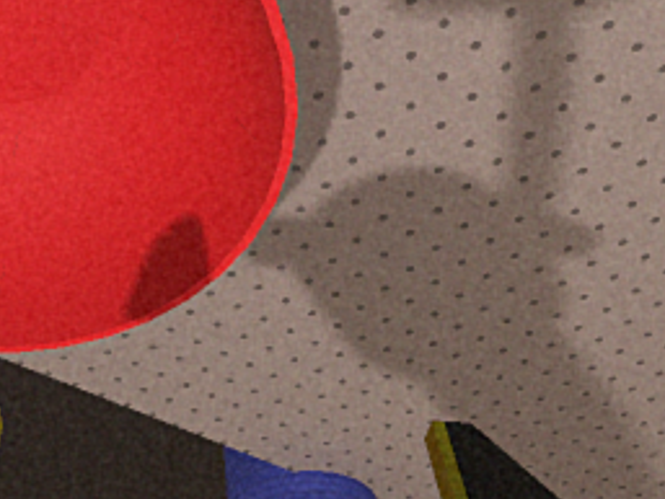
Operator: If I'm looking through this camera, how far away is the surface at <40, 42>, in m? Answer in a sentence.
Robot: The camera sees the surface at <40, 42> at a depth of 0.224 metres.
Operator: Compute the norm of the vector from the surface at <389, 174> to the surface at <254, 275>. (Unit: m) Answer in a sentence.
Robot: Going straight from the surface at <389, 174> to the surface at <254, 275> covers 0.076 metres.
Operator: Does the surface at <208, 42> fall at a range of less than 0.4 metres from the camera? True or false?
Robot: true
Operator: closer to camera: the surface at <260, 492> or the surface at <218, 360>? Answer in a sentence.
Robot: Comparing the surface at <260, 492> with the surface at <218, 360>, the nearer to the camera is the surface at <218, 360>.
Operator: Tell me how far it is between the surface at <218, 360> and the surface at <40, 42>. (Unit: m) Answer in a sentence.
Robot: The vector from the surface at <218, 360> to the surface at <40, 42> has a length of 0.195 metres.
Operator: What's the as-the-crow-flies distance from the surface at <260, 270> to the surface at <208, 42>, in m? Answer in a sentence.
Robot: The 3D distance between the surface at <260, 270> and the surface at <208, 42> comes to 0.137 metres.
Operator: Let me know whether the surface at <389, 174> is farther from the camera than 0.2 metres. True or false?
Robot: true
